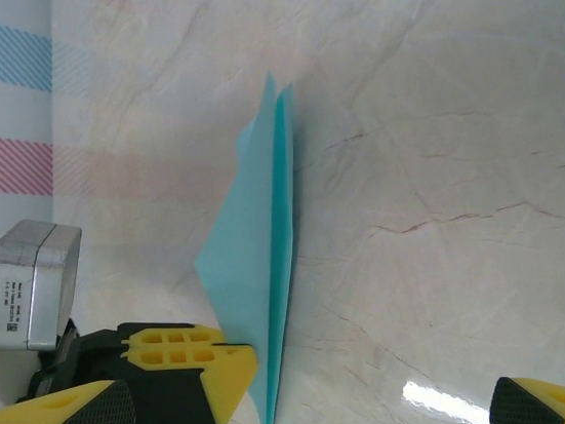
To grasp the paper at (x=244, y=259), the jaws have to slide left.
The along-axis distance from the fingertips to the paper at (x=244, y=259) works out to 5 inches.
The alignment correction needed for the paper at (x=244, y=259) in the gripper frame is 1 inch left and 1 inch down.
